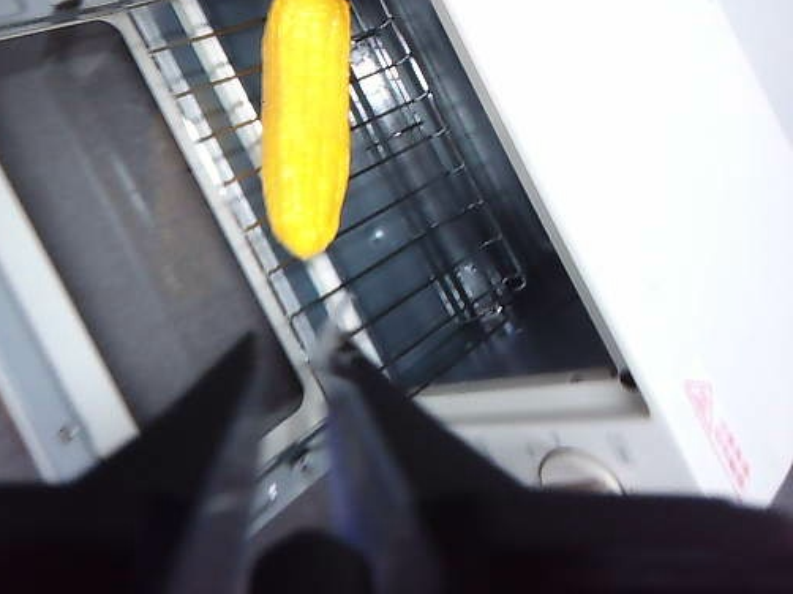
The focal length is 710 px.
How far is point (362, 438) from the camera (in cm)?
9.7
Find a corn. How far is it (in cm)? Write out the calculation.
Position in the image: (307, 33)
Edges: (263, 117), (347, 118)
Span in the image = sqrt((347 - 263)**2 + (118 - 117)**2) = 84 px
Physical span ~ 3.9 cm
Depth = focal length * physical span / span in the image = 710 * 3.9 / 84 = 33.0 cm
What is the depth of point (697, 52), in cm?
35.0
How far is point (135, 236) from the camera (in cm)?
37.9
